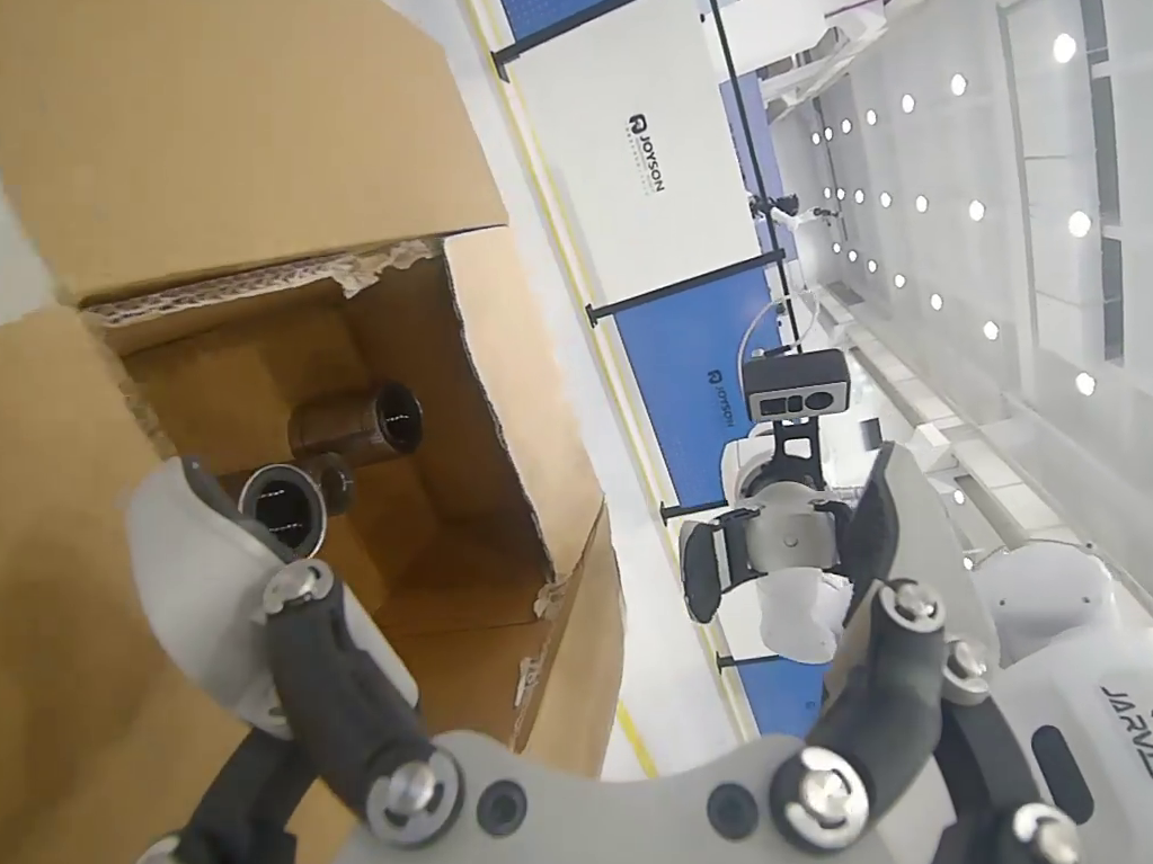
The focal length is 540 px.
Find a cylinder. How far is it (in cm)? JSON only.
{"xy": [369, 425], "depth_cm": 34.4}
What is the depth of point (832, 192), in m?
7.00
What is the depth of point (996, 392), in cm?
629.4
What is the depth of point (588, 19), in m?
2.60
